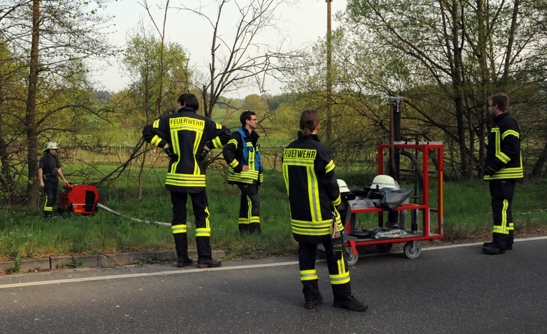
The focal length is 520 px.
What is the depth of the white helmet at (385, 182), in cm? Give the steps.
Opposite edges: (370, 186), (400, 188)
Real size ≈ 39.2 cm
Size in pixels = √((400 − 370)² + (188 − 186)²) = 30 px
Depth = focal length × real size / size in pixels = 520 × 39.2 / 30 = 679.5 cm
